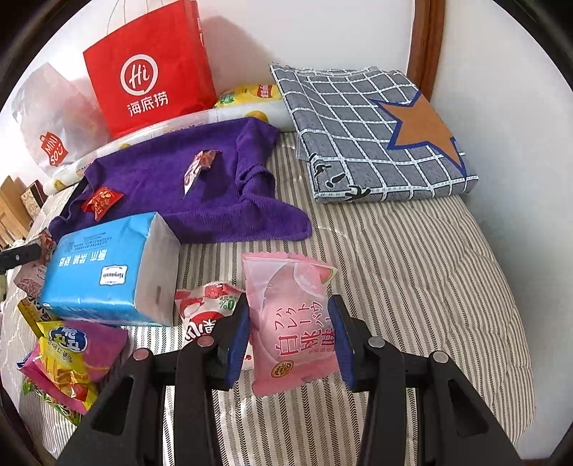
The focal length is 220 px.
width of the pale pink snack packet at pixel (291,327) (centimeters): 3.7
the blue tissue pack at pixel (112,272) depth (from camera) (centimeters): 11.9
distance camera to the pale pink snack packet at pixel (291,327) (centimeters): 9.1
